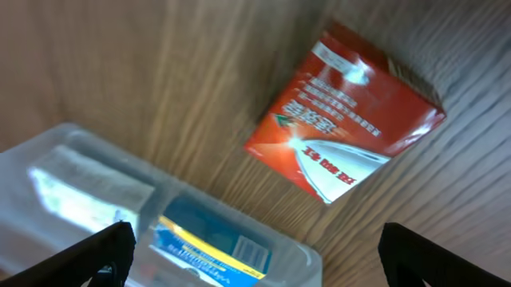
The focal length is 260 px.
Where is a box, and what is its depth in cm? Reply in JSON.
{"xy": [355, 108], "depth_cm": 13.0}
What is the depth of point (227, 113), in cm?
19.2
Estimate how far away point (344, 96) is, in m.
0.128
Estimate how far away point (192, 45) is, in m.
0.171
